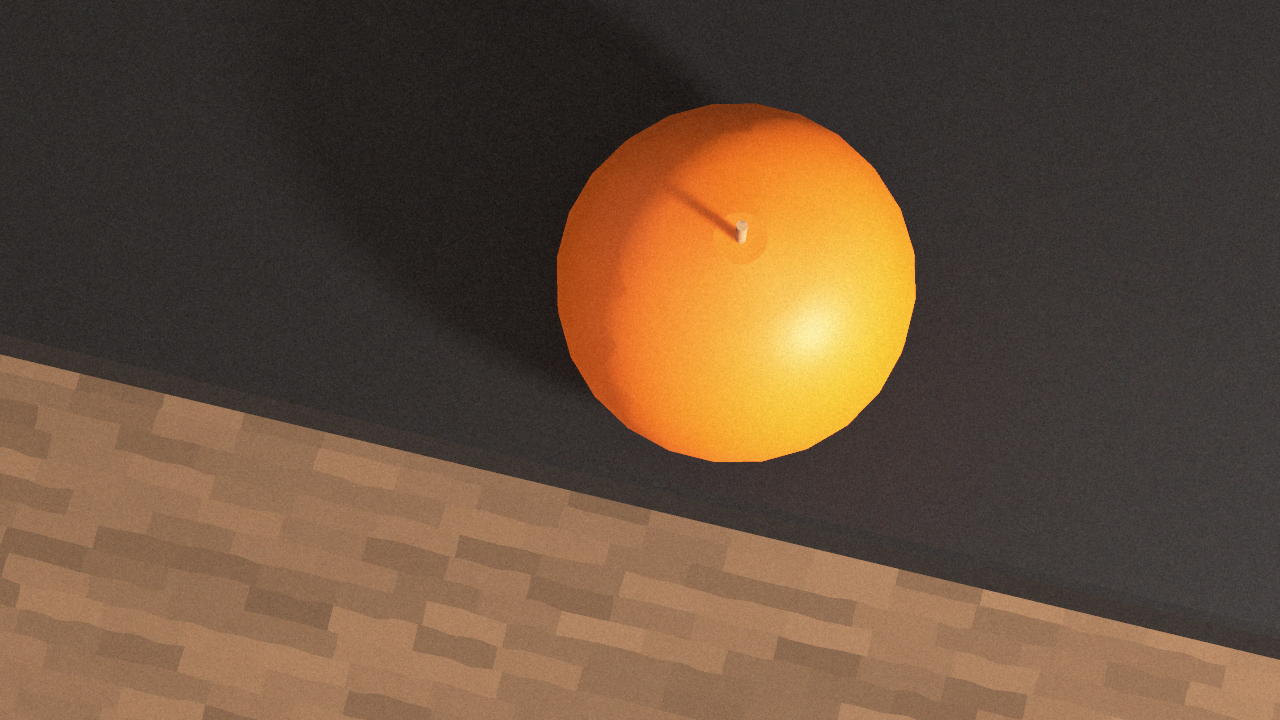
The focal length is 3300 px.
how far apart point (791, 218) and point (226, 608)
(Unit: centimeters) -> Approx. 105.8 cm
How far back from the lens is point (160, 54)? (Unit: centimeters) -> Approx. 82.6 cm
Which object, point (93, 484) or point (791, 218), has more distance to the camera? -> Point (93, 484)
